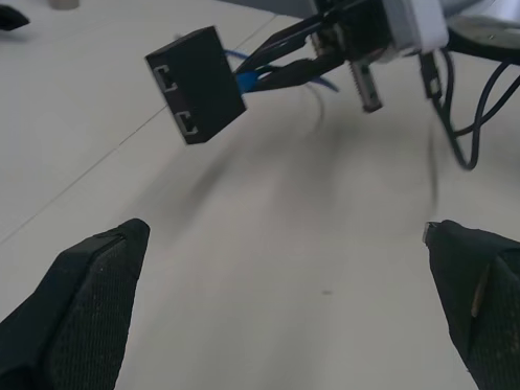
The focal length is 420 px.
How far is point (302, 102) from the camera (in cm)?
46.7
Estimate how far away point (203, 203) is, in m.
0.34
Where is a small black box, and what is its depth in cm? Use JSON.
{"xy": [191, 70], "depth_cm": 26.5}
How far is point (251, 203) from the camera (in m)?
0.35
